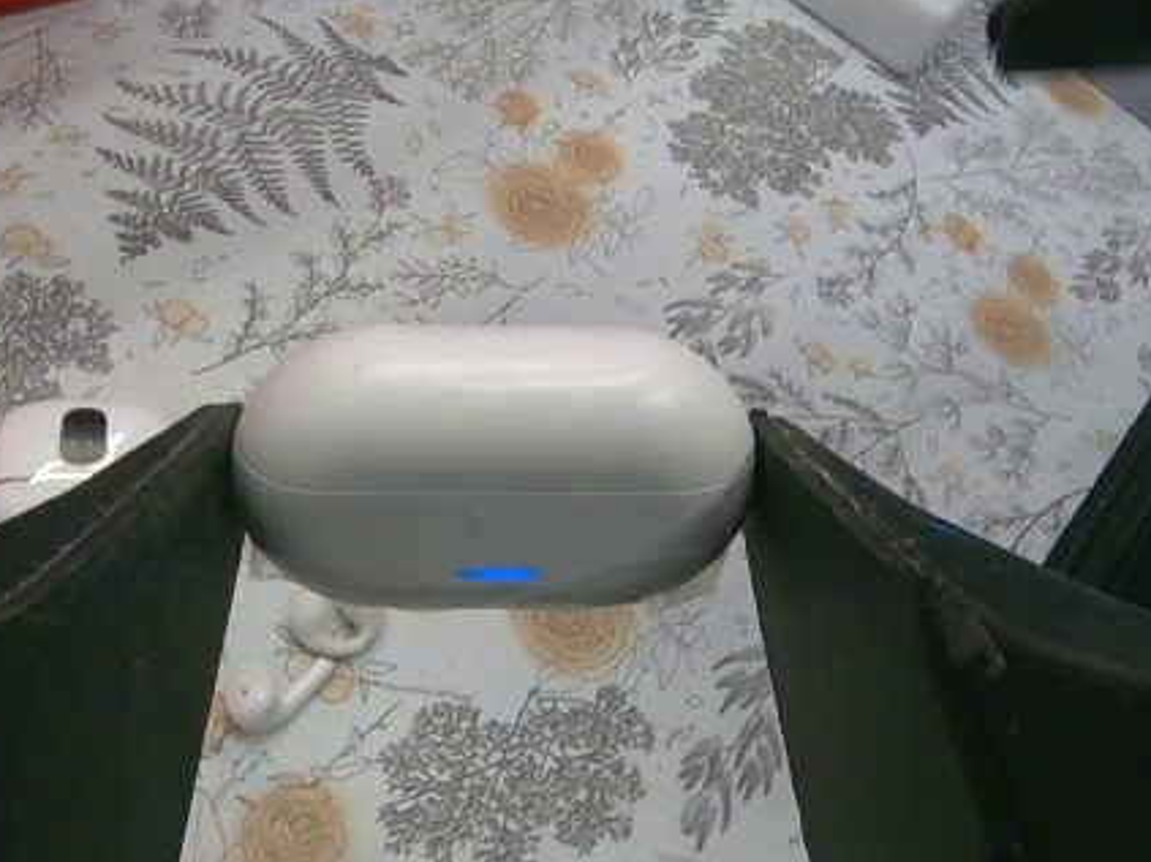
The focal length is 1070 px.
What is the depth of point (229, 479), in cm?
14.2
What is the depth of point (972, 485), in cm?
41.6
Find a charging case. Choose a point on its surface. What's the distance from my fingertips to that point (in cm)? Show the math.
Where the fingertips would meet: at (496, 438), depth ≈ 14.9 cm
Charging case: at (423, 463), depth ≈ 12.4 cm
Ahead = object depth - fingertip depth = 12.4 - 14.9 = -2.5 cm
Right of the fingertips ≈ -0.8 cm
Down from the fingertips ≈ 0.0 cm
Total distance = √(ahead² + right² + down²) = √((-2.5)² + (-0.8)² + 0.0²) = 2.6 cm
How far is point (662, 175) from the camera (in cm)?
47.2
